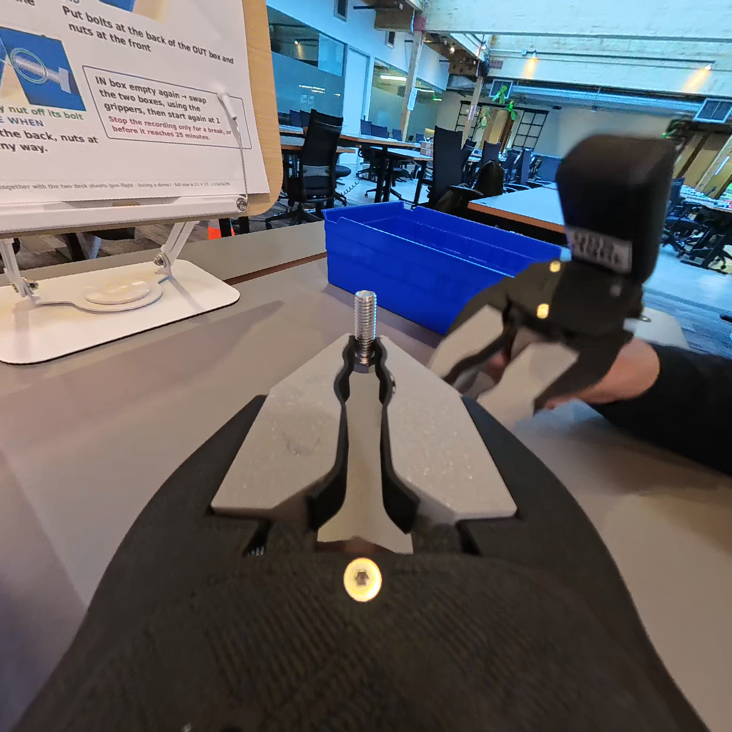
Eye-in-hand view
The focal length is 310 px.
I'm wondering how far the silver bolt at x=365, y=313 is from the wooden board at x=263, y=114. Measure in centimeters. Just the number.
31.7
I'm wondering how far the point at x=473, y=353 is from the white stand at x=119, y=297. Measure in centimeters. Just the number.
37.9
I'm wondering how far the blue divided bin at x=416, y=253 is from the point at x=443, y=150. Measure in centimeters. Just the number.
225.1
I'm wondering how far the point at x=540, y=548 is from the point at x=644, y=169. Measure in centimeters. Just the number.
16.0
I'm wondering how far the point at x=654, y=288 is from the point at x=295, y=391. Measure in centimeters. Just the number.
451.1
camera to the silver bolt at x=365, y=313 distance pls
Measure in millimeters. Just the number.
130
